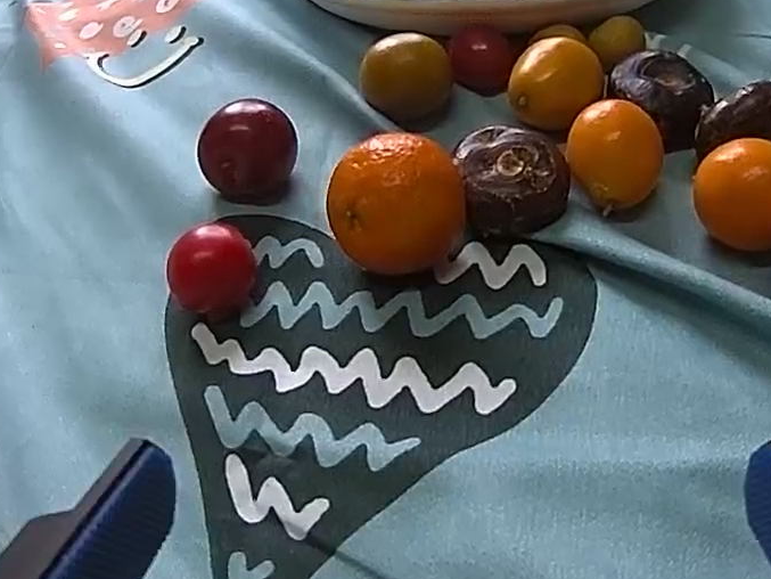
required jaw opening for the large orange at (398, 190): 4cm
the large orange at (398, 190) range from camera: 21cm
